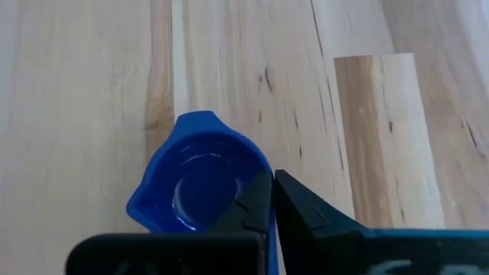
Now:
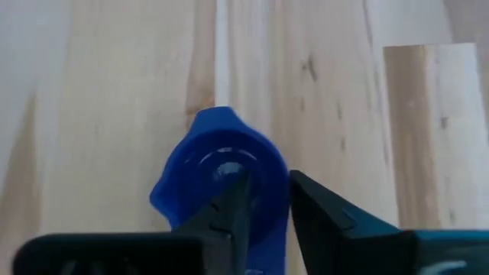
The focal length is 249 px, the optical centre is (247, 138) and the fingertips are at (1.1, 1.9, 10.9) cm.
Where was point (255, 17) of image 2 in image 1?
[212, 30]
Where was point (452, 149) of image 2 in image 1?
[400, 151]
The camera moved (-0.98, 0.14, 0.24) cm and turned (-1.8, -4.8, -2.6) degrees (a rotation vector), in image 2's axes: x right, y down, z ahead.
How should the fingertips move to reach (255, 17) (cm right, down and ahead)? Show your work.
In image 1: (212, 30)
Lens distortion: small
Without the rotation = (212, 30) rotated by (1.8, 4.8, 2.6) degrees = (238, 20)
Parallax in x = 238 − 255 = -17 px
Pixels from centre = 238 − 247 = -9 px
Depth = (focal length × move right − pixels from centre × move ahead) ÷ parallax = (249 × (-0.98) − (-9) × 0.24) ÷ (-17) = (-244.02 − (-2.16)) ÷ (-17) = -241.86 ÷ (-17) = 14.2 cm
Right of the camera = (x − centre x) × depth ÷ focal length = (255 − 247) × 14.2 ÷ 249 = 0.5 cm
Down from the camera = (y − centre y) × depth ÷ focal length = (17 − 138) × 14.2 ÷ 249 = -6.9 cm
From the fingertips = (right, down, depth) − fingertips = (0.5, -6.9, 14.2) − (1.1, 1.9, 10.9) = (-0.6, -8.8, 3.3) cm
Between the fingers? no
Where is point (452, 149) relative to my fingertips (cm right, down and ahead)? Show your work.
In image 1: (400, 151)
Lens distortion: small
Without the rotation = (400, 151) rotated by (1.8, 4.8, 2.6) degrees = (429, 151)
Parallax in x = 429 − 452 = -23 px
Pixels from centre = 429 − 247 = 182 px
Depth = (focal length × move right − pixels from centre × move ahead) ÷ parallax = (249 × (-0.98) − 182 × 0.24) ÷ (-23) = (-244.02 − 43.68) ÷ (-23) = -287.7 ÷ (-23) = 12.5 cm
Right of the camera = (x − centre x) × depth ÷ focal length = (452 − 247) × 12.5 ÷ 249 = 10.3 cm
Down from the camera = (y − centre y) × depth ÷ focal length = (149 − 138) × 12.5 ÷ 249 = 0.6 cm
From the fingertips = (right, down, depth) − fingertips = (10.3, 0.6, 12.5) − (1.1, 1.9, 10.9) = (9.2, -1.3, 1.6) cm
Between the fingers? no
